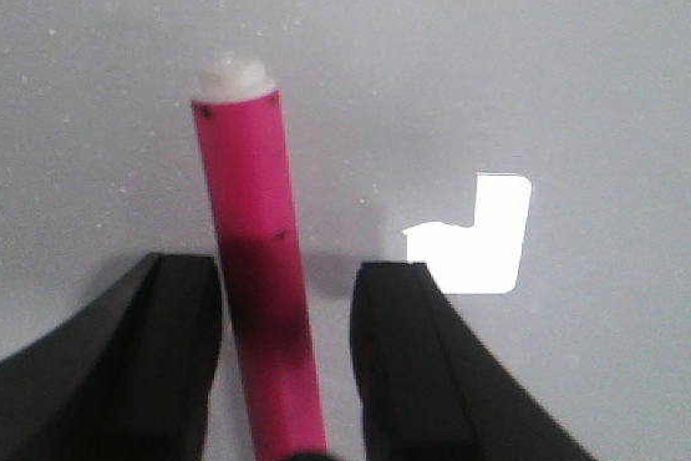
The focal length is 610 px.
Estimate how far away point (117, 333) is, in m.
0.09
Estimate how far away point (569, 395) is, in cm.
14.4
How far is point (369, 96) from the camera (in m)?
0.12
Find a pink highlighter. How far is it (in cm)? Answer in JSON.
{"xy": [238, 101], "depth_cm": 10.6}
